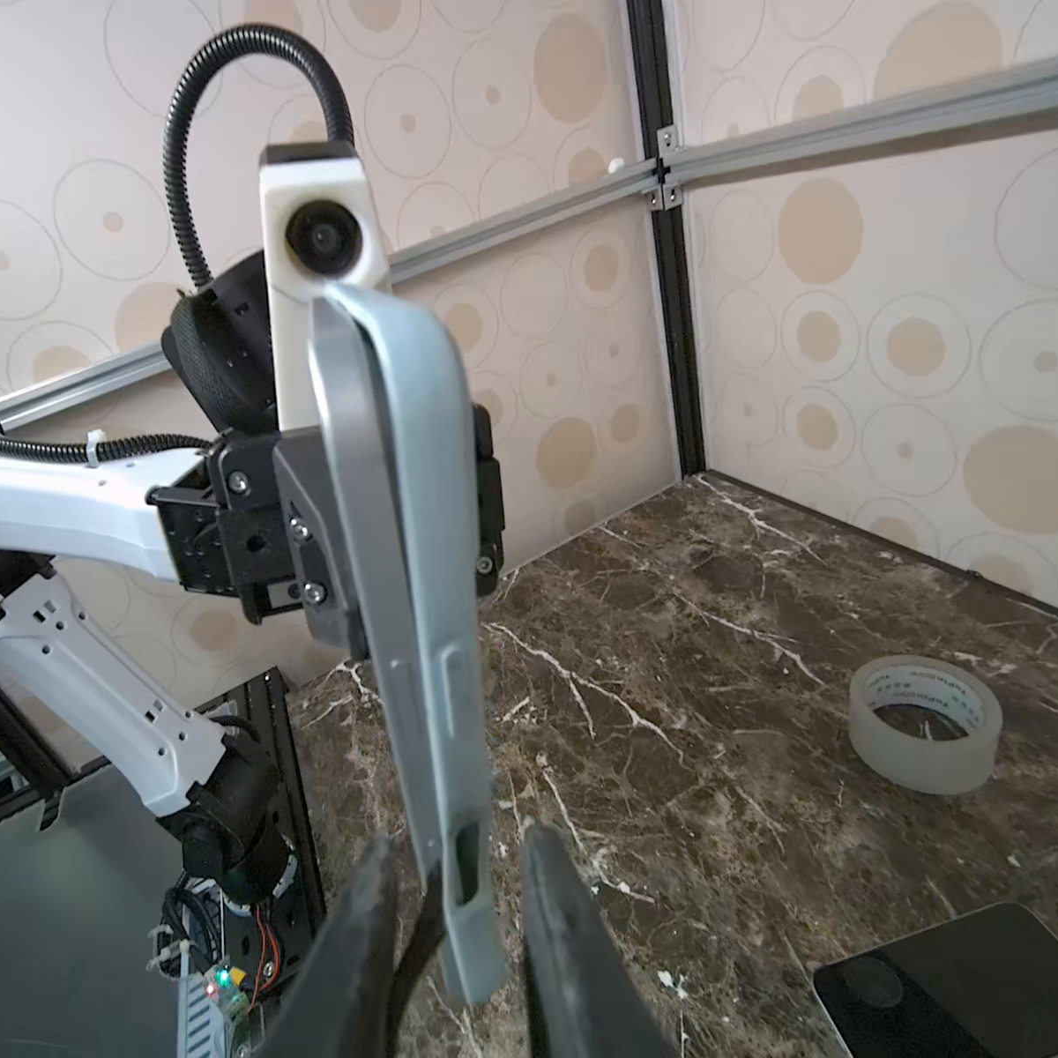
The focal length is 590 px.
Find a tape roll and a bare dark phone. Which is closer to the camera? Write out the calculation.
Tape roll: pixel (930, 765), depth ≈ 45.0 cm
Bare dark phone: pixel (977, 986), depth ≈ 35.8 cm
Comparison: 35.8 < 45.0
Closer: bare dark phone
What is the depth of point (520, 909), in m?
0.474
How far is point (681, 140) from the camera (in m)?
0.776
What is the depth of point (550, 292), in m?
0.818
